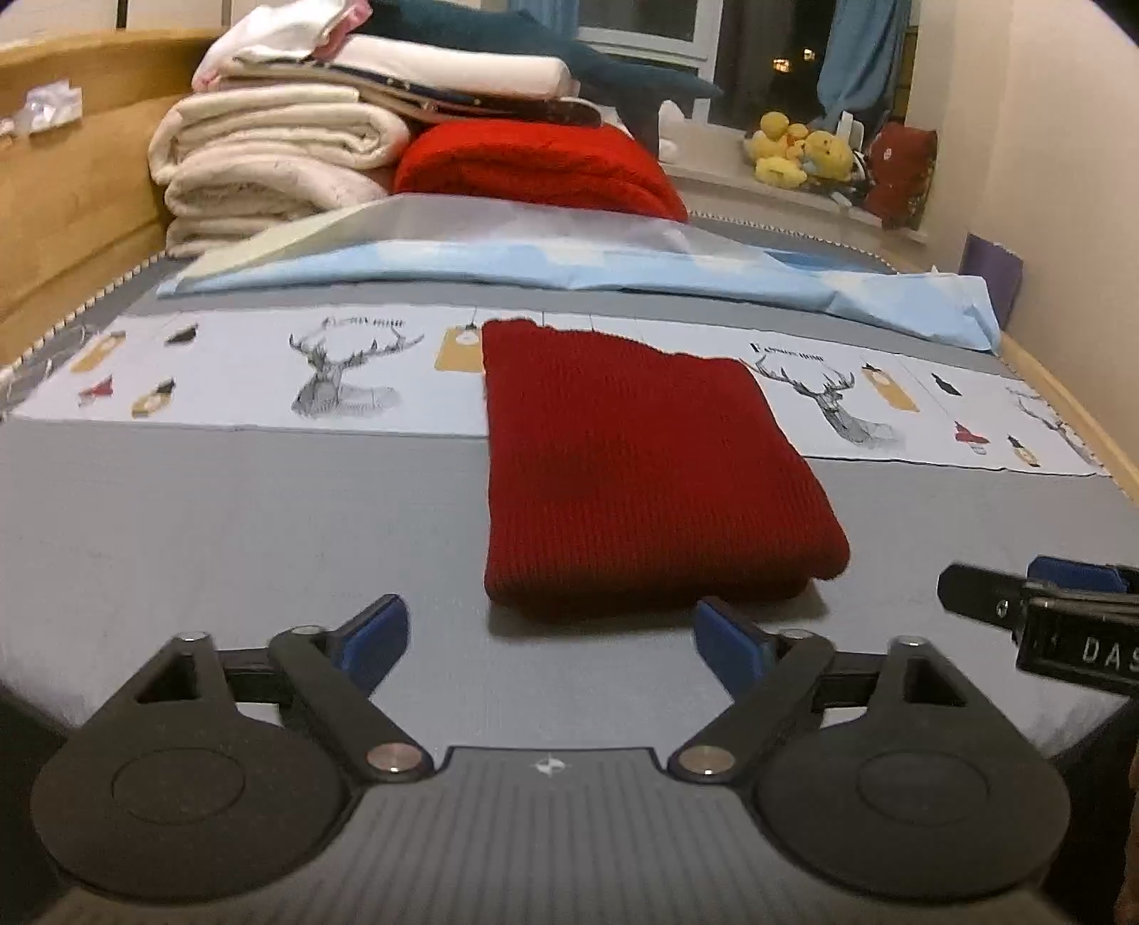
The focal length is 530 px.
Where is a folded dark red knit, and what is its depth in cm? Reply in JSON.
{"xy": [634, 470], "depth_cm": 38.1}
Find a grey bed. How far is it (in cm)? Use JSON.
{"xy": [214, 527], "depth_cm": 38.7}
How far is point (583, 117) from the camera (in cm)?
91.0
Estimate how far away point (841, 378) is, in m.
0.690
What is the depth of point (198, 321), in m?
0.688
